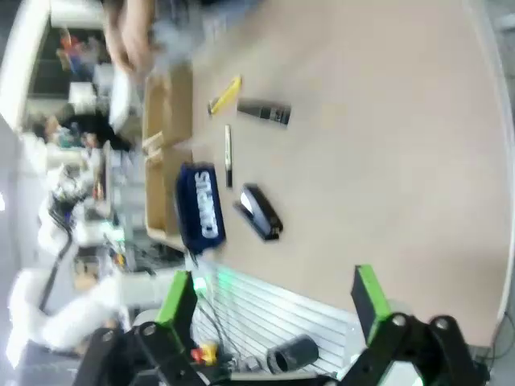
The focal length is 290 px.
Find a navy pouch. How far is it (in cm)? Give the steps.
Location: (197, 199)
Endpoints: (191, 163), (205, 249)
Size in pixels = √((205 - 191)² + (249 - 163)²) = 87 px
Real size ≈ 20.2 cm
Distance from the camera = focal length · real size / size in pixels = 290 · 20.2 / 87 = 67.3 cm
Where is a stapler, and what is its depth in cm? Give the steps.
Location: (253, 205)
Endpoints: (248, 222), (270, 203)
Size in pixels = √((270 - 248)² + (222 - 203)²) = 29 px
Real size ≈ 5.2 cm
Distance from the camera = focal length · real size / size in pixels = 290 · 5.2 / 29 = 52.0 cm
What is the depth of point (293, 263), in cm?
47.6
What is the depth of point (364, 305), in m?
0.114
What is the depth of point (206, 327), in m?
1.050
